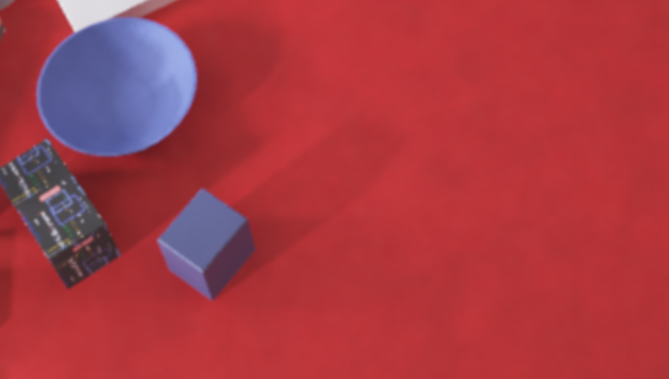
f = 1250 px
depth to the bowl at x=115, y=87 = 1.39 m
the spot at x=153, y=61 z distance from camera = 1.39 m
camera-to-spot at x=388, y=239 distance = 1.29 m
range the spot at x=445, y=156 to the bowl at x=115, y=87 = 0.37 m
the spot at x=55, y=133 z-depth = 1.32 m
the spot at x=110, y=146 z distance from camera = 1.34 m
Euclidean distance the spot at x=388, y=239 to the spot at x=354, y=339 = 0.11 m
